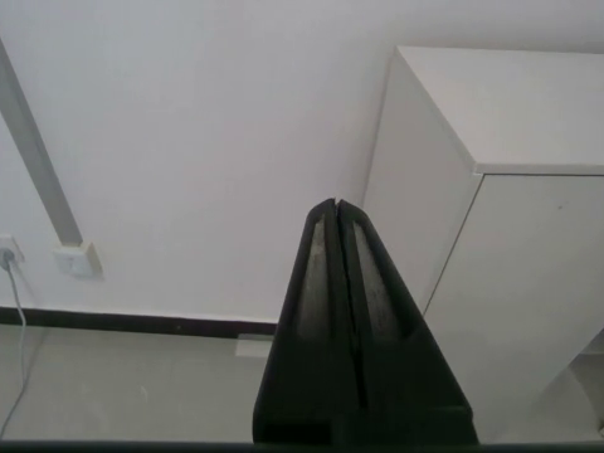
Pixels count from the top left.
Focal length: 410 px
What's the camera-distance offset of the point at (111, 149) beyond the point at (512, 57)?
0.150 m

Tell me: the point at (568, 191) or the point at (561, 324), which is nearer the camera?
The point at (568, 191)

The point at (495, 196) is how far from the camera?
0.264 m

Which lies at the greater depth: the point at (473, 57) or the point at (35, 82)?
The point at (35, 82)

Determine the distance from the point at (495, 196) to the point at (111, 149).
0.487 m

